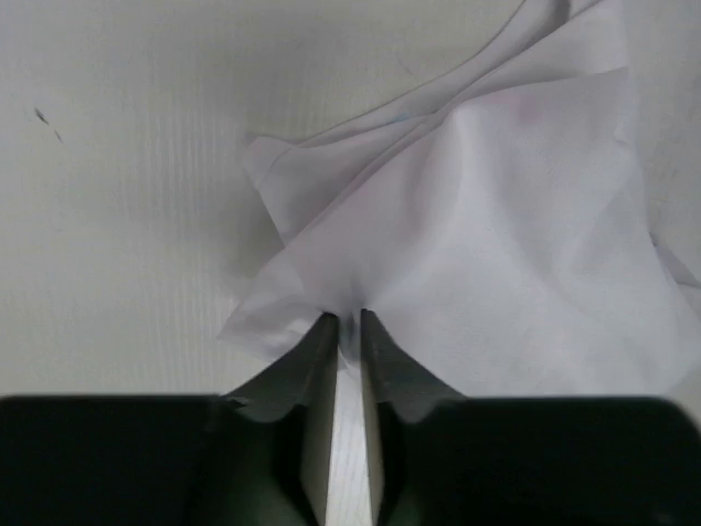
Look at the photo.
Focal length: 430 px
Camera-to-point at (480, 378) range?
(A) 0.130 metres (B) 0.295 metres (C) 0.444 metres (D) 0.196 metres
D
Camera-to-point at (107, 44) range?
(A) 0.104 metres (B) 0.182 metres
B
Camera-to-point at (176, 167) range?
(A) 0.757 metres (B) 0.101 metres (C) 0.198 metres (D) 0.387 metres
C
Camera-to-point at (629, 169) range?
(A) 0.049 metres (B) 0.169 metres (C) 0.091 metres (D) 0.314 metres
B
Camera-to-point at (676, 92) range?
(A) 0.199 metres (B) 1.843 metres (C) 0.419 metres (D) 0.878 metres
A
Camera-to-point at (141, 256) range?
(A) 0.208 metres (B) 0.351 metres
A
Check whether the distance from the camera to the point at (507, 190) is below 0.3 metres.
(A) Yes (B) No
A
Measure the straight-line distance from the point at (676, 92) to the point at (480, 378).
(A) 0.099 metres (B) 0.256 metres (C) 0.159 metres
C
